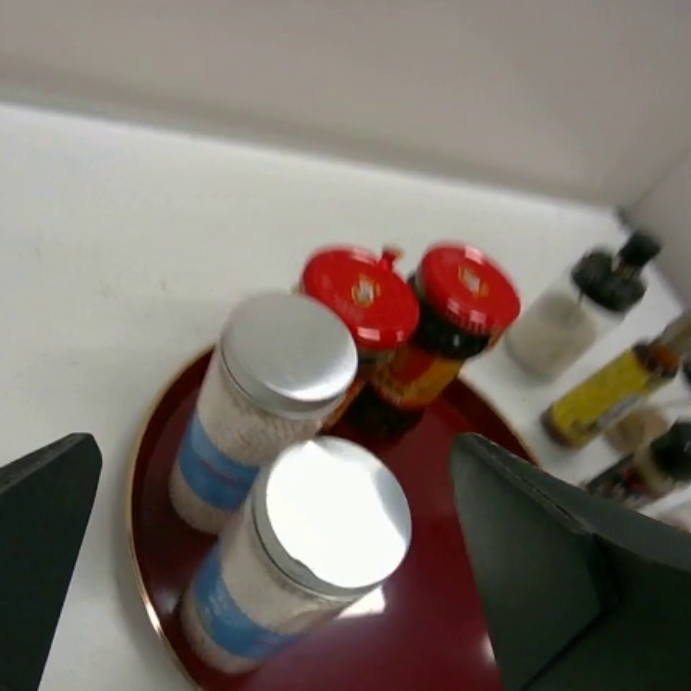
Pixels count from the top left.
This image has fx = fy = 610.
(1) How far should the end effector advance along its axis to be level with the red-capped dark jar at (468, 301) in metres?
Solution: 0.168 m.
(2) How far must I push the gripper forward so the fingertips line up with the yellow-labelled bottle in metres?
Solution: 0.201 m.
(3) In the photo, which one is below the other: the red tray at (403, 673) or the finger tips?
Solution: The red tray at (403, 673).
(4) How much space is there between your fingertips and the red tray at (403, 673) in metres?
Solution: 0.256 m.
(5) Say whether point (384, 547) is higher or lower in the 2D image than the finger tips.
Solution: Lower.
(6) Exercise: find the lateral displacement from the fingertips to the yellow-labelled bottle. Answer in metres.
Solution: Right 0.262 m.
